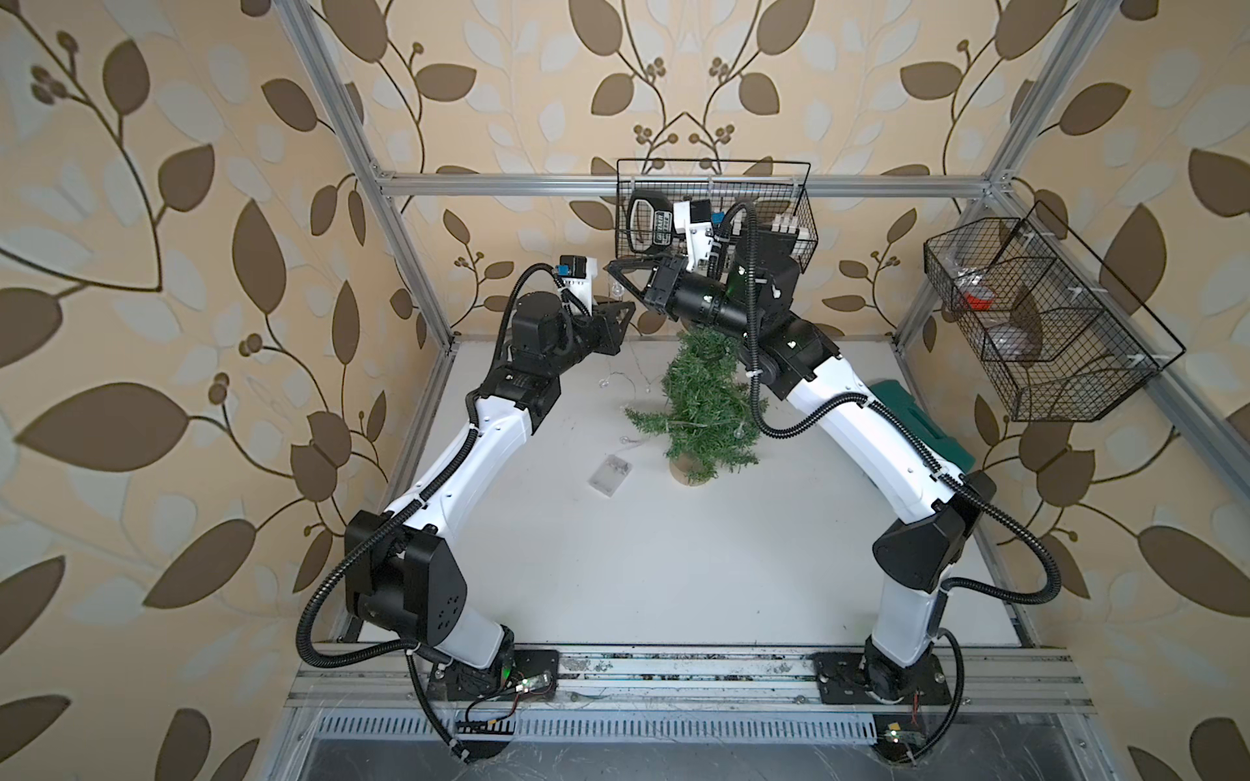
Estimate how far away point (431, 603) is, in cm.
43.0
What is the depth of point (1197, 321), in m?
0.60
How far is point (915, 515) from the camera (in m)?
0.47
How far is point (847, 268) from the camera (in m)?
1.11
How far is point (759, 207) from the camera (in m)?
0.96
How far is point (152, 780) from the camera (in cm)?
54.4
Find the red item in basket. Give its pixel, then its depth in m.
(978, 304), 0.836 m
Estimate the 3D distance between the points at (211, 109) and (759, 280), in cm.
72.9
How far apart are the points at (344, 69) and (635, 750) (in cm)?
117.6
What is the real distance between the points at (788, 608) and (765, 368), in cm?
52.9
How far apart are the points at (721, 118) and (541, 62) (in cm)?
31.9
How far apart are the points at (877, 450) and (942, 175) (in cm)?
74.0
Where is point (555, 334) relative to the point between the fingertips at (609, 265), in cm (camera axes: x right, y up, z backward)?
-6.8, -9.0, 1.0
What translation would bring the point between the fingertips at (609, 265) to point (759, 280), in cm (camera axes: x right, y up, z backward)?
16.3, -4.8, 12.7
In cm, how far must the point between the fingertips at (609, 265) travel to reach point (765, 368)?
24.4
